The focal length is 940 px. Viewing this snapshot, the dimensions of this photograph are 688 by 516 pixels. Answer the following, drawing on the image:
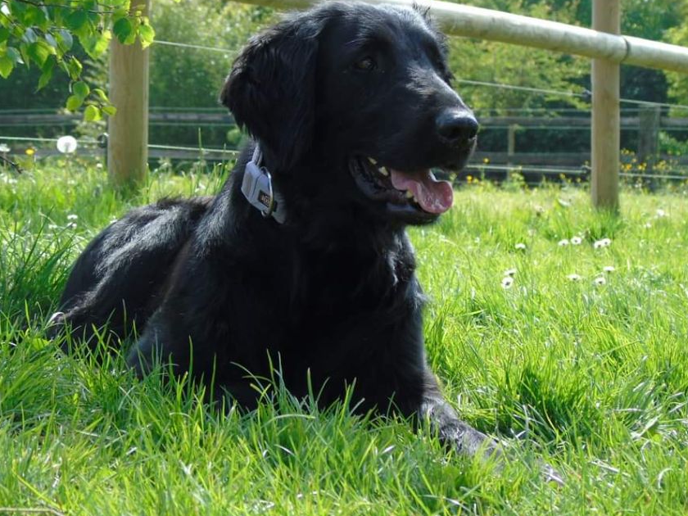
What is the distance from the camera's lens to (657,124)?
16956 millimetres

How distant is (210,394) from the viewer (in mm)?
2502

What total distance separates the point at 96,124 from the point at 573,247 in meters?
11.9

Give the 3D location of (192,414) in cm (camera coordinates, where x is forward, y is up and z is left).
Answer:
(220, -37, 35)

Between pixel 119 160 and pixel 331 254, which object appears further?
pixel 119 160

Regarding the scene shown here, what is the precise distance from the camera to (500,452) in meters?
2.10

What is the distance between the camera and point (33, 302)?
128 inches

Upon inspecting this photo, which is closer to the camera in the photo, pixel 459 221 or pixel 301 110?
pixel 301 110

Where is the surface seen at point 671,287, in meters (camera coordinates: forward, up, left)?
(3.76, -0.12, -1.30)

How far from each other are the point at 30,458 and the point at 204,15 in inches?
786

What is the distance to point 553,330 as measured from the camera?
299 cm

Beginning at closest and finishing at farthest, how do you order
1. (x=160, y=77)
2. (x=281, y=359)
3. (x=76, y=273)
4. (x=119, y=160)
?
(x=281, y=359) → (x=76, y=273) → (x=119, y=160) → (x=160, y=77)

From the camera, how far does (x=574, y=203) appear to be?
6.93 metres

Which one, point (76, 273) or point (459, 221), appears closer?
point (76, 273)

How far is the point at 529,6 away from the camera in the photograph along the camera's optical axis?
1327 inches

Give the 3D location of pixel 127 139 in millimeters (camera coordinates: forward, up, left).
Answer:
(4633, 588, 1077)

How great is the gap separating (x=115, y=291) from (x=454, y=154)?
143 centimetres

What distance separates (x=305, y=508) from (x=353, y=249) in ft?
3.95

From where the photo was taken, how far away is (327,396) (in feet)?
8.77

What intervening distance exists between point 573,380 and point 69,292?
1.87 m

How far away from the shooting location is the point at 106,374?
2.30 metres

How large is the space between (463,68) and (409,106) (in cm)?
2224

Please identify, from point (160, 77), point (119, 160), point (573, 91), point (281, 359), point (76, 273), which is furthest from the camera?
point (573, 91)
